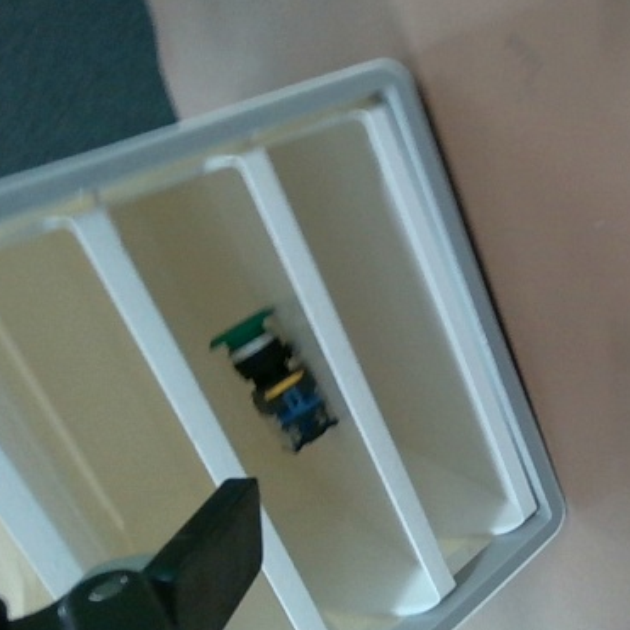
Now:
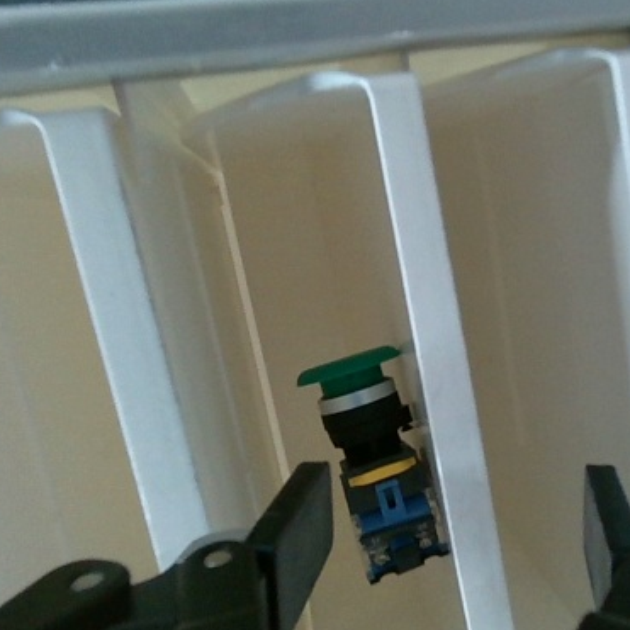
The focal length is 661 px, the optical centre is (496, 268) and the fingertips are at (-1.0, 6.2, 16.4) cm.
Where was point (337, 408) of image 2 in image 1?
[241, 357]
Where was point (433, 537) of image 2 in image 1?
[326, 415]
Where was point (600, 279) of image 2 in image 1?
[390, 241]
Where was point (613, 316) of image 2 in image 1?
[404, 263]
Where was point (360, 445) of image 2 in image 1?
[264, 374]
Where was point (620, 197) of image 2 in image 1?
[389, 191]
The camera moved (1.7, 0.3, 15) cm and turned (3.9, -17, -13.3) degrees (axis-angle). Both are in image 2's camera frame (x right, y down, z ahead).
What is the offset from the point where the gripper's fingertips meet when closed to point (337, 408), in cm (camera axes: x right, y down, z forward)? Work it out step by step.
In image 1: (241, 357)
Lens distortion: small
With the camera's turn undone = (241, 357) rotated by (-3.9, 17, 13.3) degrees = (428, 360)
Shift in x = 428 - 337 = 91 px
Pixels from centre = 428 - 496 = -68 px
Depth = (focal length * move right - pixels from centre * move ahead) / shift = (661 * 1.7 - (-68) * 15) / 91 = (1123.7 - (-1020)) / 91 = 2143.7 / 91 = 23.6 cm
Right of the camera = (x - centre x) * depth / focal length = (337 - 496) * 23.6 / 661 = -5.7 cm
Down from the camera = (y - centre y) * depth / focal length = (408 - 268) * 23.6 / 661 = 5.0 cm
From the fingertips = (right, down, depth) - fingertips = (-5.7, 5.0, 23.6) - (-1.0, 6.2, 16.4) = (-4.7, -1.2, 7.2) cm
If I closed now, would that point be between the fingertips? no
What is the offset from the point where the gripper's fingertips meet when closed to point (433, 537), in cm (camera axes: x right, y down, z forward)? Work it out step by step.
In image 1: (326, 415)
Lens distortion: small
With the camera's turn undone = (326, 415) rotated by (-3.9, 17, 13.3) degrees = (490, 436)
Shift in y = 436 - 537 = -101 px
Pixels from centre = 436 - 268 = 168 px
Depth = (focal length * move down - pixels from centre * move ahead) / shift = (661 * 0.3 - 168 * 15) / (-101) = (198.3 - 2520) / (-101) = -2321.7 / (-101) = 23.0 cm
Right of the camera = (x - centre x) * depth / focal length = (433 - 496) * 23.0 / 661 = -2.2 cm
Down from the camera = (y - centre y) * depth / focal length = (537 - 268) * 23.0 / 661 = 9.4 cm
From the fingertips = (right, down, depth) - fingertips = (-2.2, 9.4, 23.0) - (-1.0, 6.2, 16.4) = (-1.2, 3.2, 6.6) cm
If I closed now, would that point be between the fingertips? no
